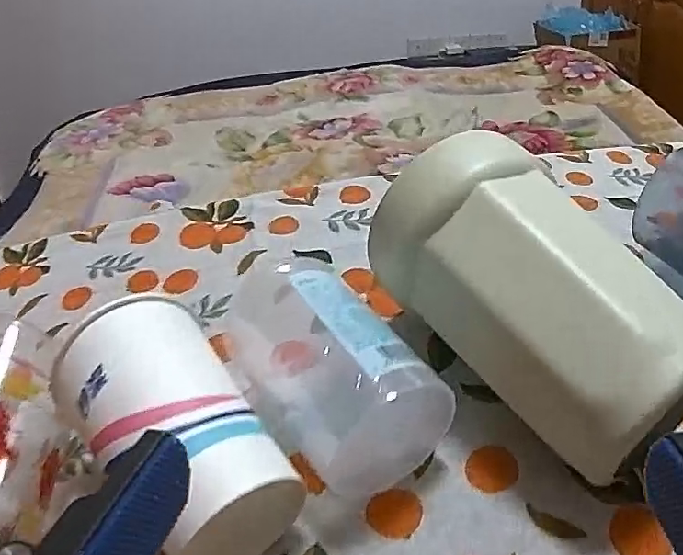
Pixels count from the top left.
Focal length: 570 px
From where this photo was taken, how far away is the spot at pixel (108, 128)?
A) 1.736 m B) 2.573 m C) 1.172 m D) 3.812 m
C
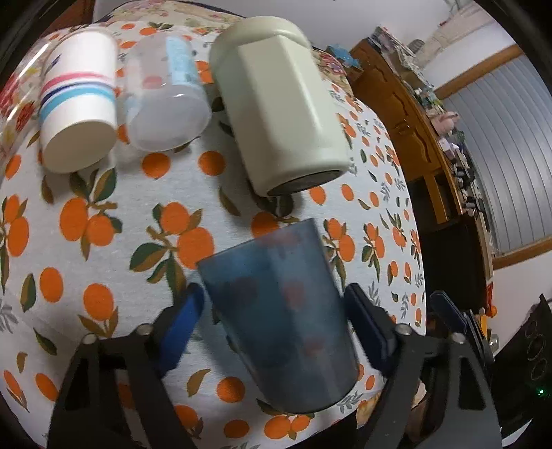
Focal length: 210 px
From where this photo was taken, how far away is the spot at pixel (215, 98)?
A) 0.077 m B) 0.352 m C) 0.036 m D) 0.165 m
D
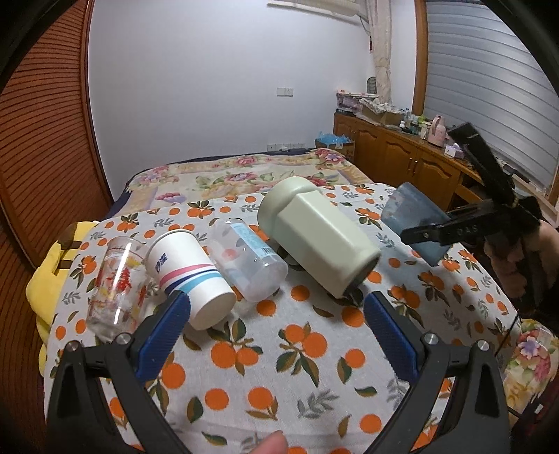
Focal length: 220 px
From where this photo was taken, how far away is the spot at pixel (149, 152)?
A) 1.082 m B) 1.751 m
B
